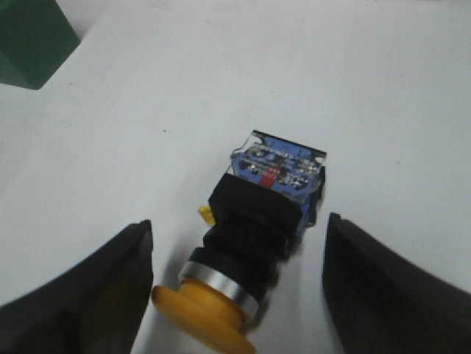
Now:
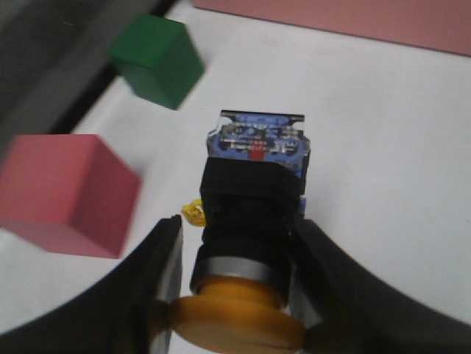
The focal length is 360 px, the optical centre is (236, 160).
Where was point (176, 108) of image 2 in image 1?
[39, 88]
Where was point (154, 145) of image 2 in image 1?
[10, 136]
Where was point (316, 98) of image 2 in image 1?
[216, 57]
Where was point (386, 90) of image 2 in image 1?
[294, 39]
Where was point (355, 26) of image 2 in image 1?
out of view
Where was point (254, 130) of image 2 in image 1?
moved
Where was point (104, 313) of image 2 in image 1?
on the gripper
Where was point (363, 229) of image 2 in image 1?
hidden
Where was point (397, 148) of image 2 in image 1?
[313, 99]
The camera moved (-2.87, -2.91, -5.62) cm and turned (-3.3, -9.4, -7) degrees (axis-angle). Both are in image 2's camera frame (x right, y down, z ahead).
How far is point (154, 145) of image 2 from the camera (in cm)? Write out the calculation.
Match in image 1: (10, 136)
Lens distortion: small
Corrected for the turn = (10, 136) rotated by (3.3, 9.4, 7) degrees = (89, 96)
Shift in x = 89 - 154 = -65 px
Pixels from centre = 89 - 236 = -147 px
Depth = (focal length · move right - pixels from centre · move ahead) / shift = (360 · (-2.87) - (-147) · (-5.62)) / (-65) = (-1033.2 - 826.14) / (-65) = -1859.34 / (-65) = 28.6 cm
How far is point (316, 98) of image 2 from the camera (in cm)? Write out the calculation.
Match in image 1: (216, 57)
Lens distortion: small
Corrected for the turn = (216, 57) rotated by (3.3, 9.4, 7) degrees = (290, 35)
Shift in y = 35 - 98 = -63 px
Pixels from centre = 35 - 160 = -125 px
Depth = (focal length · move down - pixels from centre · move ahead) / shift = (360 · (-2.91) - (-125) · (-5.62)) / (-63) = (-1047.6 - 702.5) / (-63) = -1750.1 / (-63) = 27.8 cm
